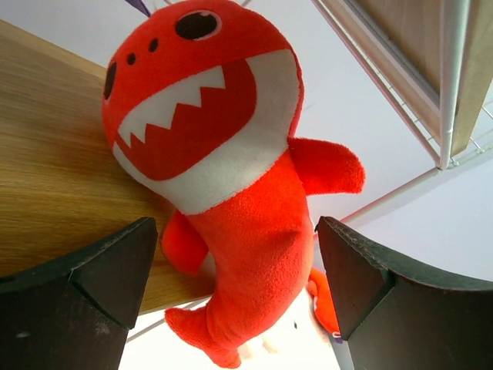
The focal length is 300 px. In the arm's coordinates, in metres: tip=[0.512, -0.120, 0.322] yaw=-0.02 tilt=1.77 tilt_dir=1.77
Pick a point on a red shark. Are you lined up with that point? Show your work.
Red shark: pixel (223, 177)
Where the gripper would land if lowered straight down: (236, 222)
Error right in the image ≈ -0.021 m
Error up in the image ≈ 0.004 m
Image right, in the arm's axes = (cos(yaw), sin(yaw)) = (cos(-0.02), sin(-0.02)) = (1.000, -0.020)
Image up, in the arm's axes = (-sin(yaw), cos(yaw)) = (0.020, 1.000)
Move = error right × image right + error up × image up = -0.021 × (1.000, -0.020) + 0.004 × (0.020, 1.000) = (-0.021, 0.004) m
New position = tip + move = (0.512, -0.120) + (-0.021, 0.004) = (0.491, -0.116) m
Distance to move = √((-0.021)² + 0.004²) = 0.021 m
Lined up (within 0.02 m)? 0.021 ≥ 0.02, so no
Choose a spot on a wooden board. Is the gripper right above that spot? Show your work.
Wooden board: pixel (47, 169)
Where the gripper would land if lowered straight down: (236, 222)
Error right in the image ≈ -0.080 m
Error up in the image ≈ 0.013 m
Image right, in the arm's axes = (cos(yaw), sin(yaw)) = (cos(-0.02), sin(-0.02)) = (1.000, -0.020)
Image up, in the arm's axes = (-sin(yaw), cos(yaw)) = (0.020, 1.000)
Move = error right × image right + error up × image up = -0.080 × (1.000, -0.020) + 0.013 × (0.020, 1.000) = (-0.080, 0.015) m
New position = tip + move = (0.512, -0.120) + (-0.080, 0.015) = (0.432, -0.105) m
Distance to move = √((-0.080)² + 0.015²) = 0.081 m
Lined up (within 0.02 m)? 0.081 ≥ 0.02, so no
